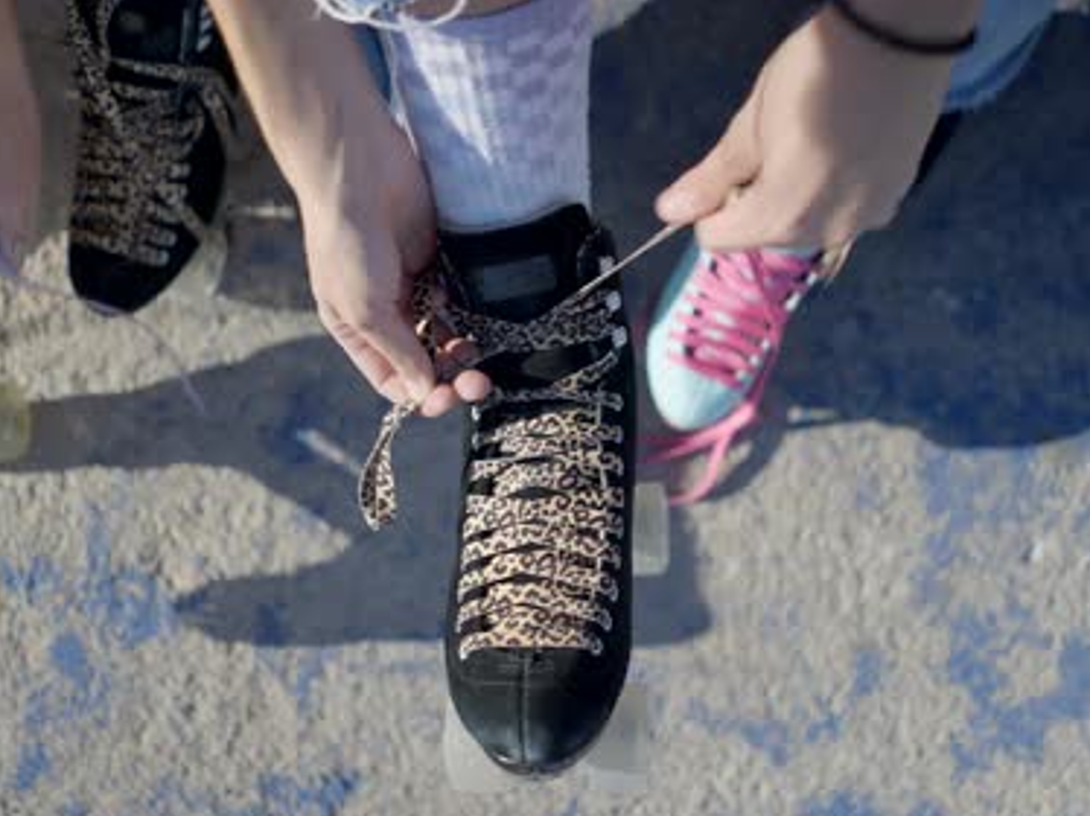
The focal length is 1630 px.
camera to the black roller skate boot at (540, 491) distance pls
0.786 m

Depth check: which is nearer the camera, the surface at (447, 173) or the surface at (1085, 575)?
The surface at (447, 173)

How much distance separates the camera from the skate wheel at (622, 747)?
0.848 m

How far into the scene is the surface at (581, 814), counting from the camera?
0.862 m

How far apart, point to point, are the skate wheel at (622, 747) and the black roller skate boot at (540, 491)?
0.154 m

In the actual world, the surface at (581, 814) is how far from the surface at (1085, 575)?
0.294 m

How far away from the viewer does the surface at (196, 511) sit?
0.894 m

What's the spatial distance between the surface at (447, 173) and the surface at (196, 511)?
0.279 m

